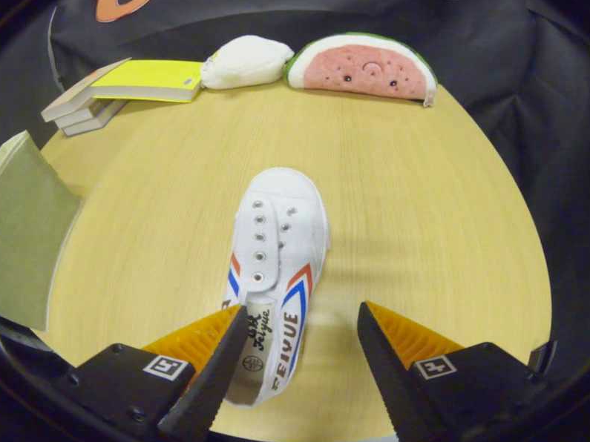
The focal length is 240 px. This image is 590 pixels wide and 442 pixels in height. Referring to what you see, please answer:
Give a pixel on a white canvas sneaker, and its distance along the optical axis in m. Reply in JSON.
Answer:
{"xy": [276, 265], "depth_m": 0.177}

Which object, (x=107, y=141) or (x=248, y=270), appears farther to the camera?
(x=107, y=141)

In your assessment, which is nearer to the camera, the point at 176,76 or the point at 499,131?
the point at 176,76

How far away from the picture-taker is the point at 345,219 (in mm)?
243

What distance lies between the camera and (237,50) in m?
0.34

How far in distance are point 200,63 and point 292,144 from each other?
0.43m

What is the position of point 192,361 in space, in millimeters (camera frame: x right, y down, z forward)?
(-46, 72, 80)

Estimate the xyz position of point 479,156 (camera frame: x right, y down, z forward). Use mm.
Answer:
(297, -117, 287)

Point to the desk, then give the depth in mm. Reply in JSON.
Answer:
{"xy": [417, 198], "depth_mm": 249}

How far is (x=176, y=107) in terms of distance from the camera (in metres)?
0.41

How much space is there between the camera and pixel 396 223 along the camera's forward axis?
23.4 cm

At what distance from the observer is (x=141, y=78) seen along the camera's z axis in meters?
0.35

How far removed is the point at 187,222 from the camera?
25.5 centimetres

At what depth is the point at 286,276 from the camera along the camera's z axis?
176 millimetres

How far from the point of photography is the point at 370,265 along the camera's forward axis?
8.36 inches

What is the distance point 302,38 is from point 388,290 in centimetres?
75.7

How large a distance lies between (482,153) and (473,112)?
2.076 ft

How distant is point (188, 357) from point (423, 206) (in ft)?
0.87

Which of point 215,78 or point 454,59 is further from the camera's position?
point 454,59
